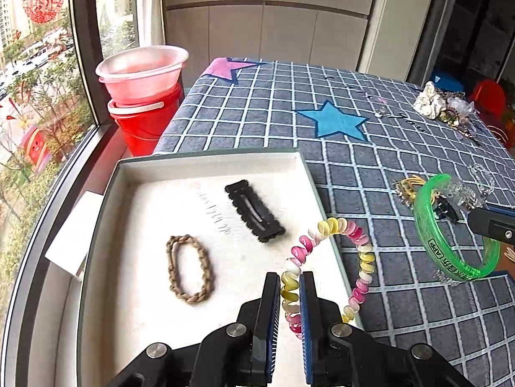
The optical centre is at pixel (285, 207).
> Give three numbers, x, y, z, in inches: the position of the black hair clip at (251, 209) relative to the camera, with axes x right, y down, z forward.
[-1.5, -0.2, 9.9]
